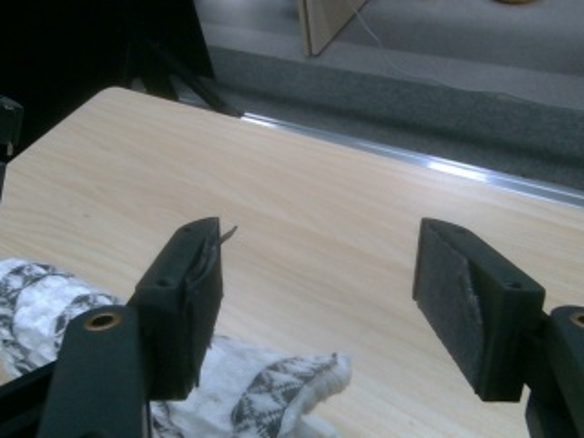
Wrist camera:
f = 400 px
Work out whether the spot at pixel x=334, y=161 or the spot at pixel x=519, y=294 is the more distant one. The spot at pixel x=334, y=161.
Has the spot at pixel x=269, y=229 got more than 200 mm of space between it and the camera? Yes.
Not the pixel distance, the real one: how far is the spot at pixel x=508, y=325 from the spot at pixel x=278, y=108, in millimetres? 1544 mm.
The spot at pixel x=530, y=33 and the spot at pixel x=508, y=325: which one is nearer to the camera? The spot at pixel x=508, y=325.
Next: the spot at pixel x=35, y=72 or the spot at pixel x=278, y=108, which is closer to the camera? The spot at pixel x=35, y=72.
